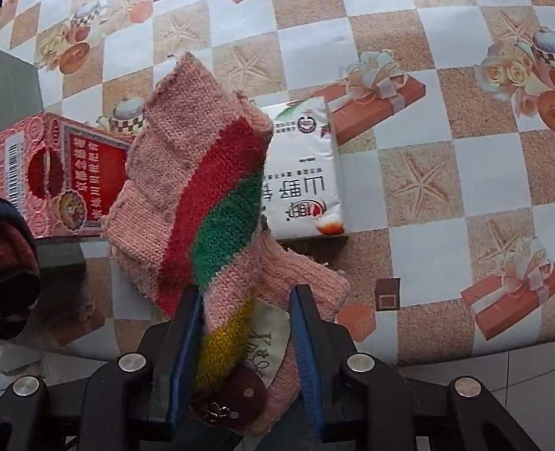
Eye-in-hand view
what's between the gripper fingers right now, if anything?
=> part of the striped knitted cloth
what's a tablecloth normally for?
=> covering and protecting a table
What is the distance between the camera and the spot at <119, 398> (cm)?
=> 6.4
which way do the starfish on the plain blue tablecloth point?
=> tablecloth isn't plain blue, it's checkered brown and white
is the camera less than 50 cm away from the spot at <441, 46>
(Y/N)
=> Y
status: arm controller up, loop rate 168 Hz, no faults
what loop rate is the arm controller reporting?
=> The arm controller is reporting a loop rate of 168 Hz.
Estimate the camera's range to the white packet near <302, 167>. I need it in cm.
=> 22.5
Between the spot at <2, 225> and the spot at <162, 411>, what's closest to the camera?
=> spot at <162, 411>
